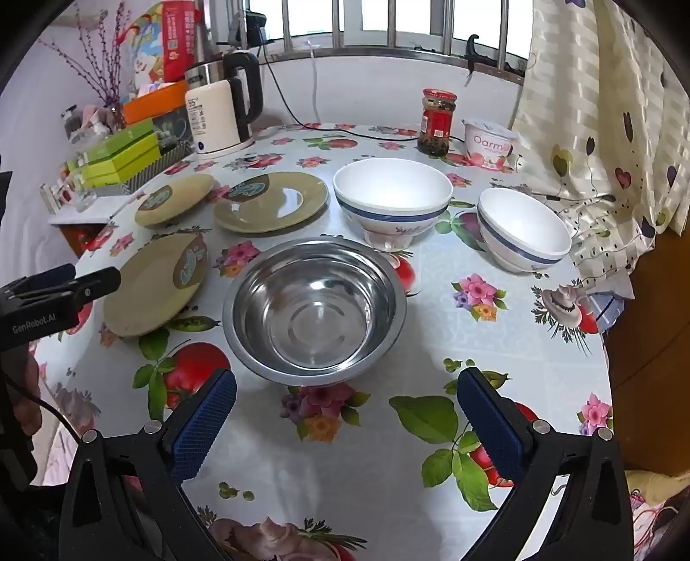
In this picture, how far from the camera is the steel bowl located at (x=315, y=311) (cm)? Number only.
22.0
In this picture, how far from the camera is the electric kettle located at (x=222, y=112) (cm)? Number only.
42.5
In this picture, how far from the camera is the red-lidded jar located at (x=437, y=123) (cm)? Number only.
40.3
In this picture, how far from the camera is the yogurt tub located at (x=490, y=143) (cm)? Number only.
38.7
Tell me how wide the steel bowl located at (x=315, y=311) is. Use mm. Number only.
128
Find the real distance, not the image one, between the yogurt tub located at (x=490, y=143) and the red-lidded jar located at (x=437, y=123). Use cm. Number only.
10.8
